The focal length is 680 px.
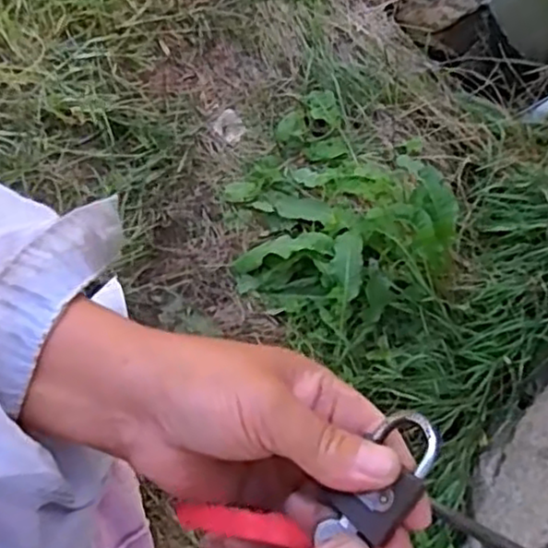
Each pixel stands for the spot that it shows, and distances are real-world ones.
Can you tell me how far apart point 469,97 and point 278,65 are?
0.402m

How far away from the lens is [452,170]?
1.313 metres

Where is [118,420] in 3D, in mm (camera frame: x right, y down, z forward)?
(-63, 59, 285)

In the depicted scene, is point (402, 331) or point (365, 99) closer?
point (402, 331)

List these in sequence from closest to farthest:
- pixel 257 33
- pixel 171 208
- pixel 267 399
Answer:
pixel 267 399 < pixel 171 208 < pixel 257 33

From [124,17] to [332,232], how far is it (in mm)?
609

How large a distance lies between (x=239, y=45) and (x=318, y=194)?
0.379 m

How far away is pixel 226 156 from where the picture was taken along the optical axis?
1375 mm

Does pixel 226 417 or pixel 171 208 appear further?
pixel 171 208

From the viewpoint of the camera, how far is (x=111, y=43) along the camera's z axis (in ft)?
4.277

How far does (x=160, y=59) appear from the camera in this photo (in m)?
1.361

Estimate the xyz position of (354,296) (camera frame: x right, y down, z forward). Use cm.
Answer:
(13.8, 3.7, 117.7)

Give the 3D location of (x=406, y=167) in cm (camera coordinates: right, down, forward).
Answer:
(22.8, -18.5, 117.1)

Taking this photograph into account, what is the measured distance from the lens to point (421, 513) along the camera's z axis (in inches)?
10.78

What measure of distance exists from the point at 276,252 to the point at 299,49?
482mm

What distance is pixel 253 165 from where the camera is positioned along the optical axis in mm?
1379

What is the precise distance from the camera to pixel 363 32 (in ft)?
4.718

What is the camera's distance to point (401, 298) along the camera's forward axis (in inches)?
47.35

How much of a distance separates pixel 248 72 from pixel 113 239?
1159 mm

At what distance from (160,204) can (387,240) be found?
0.435 meters

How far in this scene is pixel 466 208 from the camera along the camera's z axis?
1.284 m

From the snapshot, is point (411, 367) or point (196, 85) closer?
point (411, 367)

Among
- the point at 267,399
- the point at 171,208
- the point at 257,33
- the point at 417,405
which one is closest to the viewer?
the point at 267,399
